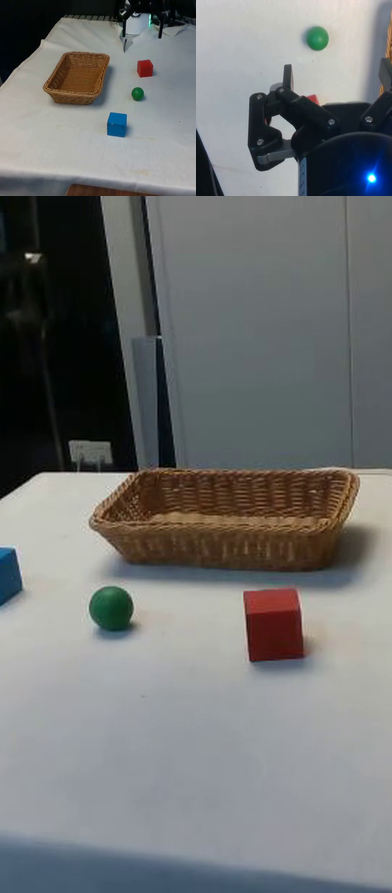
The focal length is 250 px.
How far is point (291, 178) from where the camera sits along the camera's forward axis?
75.0 centimetres

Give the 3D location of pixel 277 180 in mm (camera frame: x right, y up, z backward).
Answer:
(-50, -251, -756)

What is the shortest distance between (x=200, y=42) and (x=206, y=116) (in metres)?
0.19

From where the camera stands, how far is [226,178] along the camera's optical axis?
748 mm

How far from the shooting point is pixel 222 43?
1.636ft

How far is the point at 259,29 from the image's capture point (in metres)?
0.48

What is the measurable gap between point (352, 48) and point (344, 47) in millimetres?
17

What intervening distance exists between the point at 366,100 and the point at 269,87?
0.23 metres

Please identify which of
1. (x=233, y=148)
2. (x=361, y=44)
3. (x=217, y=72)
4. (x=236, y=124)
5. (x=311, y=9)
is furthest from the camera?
(x=233, y=148)

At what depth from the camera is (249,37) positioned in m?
0.49

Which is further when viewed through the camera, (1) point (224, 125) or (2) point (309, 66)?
(1) point (224, 125)

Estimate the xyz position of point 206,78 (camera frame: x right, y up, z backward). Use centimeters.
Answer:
(-18.7, 4.1, -54.7)

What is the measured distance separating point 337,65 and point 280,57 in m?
0.12

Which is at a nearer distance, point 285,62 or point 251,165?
point 285,62

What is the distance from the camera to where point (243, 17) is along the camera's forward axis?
469mm

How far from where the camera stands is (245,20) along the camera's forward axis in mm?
472

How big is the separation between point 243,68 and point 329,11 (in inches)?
8.24

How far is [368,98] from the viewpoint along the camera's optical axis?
1.886 ft

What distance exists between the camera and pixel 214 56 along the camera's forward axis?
515 mm

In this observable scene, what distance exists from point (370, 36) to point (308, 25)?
0.12 meters

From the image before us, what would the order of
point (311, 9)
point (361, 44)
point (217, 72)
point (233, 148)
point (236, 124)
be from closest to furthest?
point (311, 9) < point (361, 44) < point (217, 72) < point (236, 124) < point (233, 148)

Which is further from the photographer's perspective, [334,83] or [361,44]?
[334,83]

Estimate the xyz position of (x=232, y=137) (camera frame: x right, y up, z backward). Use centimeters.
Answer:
(-15.8, -10.2, -65.0)
